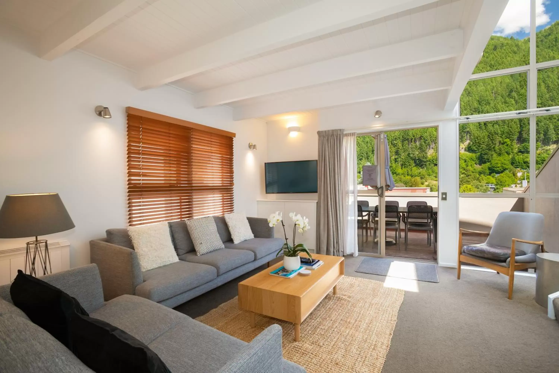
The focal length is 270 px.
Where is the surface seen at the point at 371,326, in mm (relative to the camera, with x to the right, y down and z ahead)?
(815, 1238, 2379)

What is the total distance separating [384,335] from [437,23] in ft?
8.99

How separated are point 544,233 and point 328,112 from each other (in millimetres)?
3661

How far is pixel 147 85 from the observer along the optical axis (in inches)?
126

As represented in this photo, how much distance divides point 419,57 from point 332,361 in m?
2.79

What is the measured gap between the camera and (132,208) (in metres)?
3.22

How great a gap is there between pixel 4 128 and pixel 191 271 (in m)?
2.02

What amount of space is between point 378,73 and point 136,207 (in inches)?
137

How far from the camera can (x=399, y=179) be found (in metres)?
7.94

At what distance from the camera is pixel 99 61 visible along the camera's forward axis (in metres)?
2.94

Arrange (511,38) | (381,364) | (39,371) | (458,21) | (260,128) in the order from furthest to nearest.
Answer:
1. (260,128)
2. (511,38)
3. (458,21)
4. (381,364)
5. (39,371)

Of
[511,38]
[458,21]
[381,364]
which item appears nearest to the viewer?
[381,364]

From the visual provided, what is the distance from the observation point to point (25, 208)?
200 centimetres

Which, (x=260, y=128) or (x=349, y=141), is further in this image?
(x=260, y=128)

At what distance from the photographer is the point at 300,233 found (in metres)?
5.00

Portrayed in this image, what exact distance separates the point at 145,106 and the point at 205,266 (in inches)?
85.0

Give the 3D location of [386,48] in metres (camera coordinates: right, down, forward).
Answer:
(1.11, -1.43, 2.77)

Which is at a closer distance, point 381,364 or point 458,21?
point 381,364

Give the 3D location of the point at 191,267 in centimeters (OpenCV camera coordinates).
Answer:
(-91, 84, 279)

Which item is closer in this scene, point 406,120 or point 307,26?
point 307,26

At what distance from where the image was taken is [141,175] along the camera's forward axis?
130 inches

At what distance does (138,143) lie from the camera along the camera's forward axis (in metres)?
3.29

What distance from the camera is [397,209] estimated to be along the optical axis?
5340 millimetres
